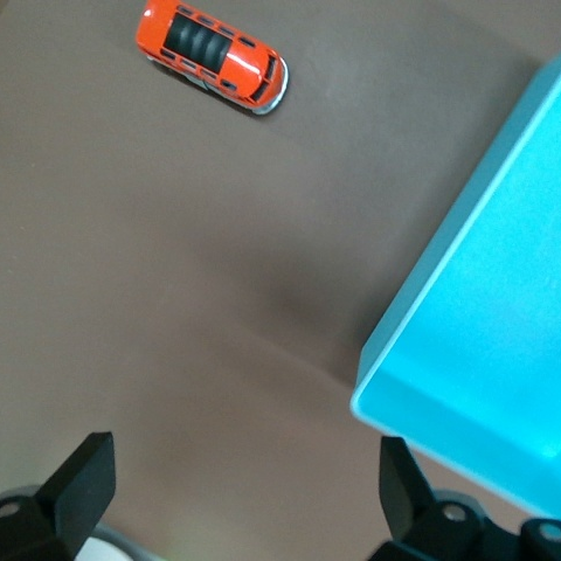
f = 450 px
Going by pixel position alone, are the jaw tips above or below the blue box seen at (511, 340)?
below
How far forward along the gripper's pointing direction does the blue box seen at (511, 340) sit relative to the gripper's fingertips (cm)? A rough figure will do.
26
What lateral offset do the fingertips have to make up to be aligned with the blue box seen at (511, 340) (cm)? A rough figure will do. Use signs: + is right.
23
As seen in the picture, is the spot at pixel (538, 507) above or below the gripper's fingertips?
below
